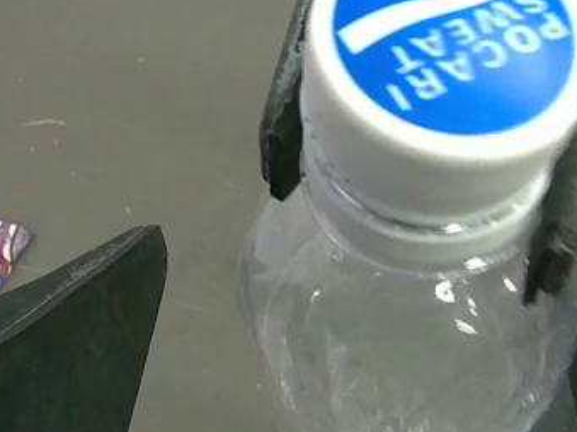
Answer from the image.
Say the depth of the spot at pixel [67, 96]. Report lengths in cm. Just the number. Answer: 68.1
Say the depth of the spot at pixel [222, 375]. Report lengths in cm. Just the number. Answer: 54.1
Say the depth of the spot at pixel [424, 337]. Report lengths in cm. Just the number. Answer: 9.7
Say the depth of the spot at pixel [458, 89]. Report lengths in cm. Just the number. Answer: 6.1
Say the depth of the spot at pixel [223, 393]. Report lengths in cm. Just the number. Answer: 53.4
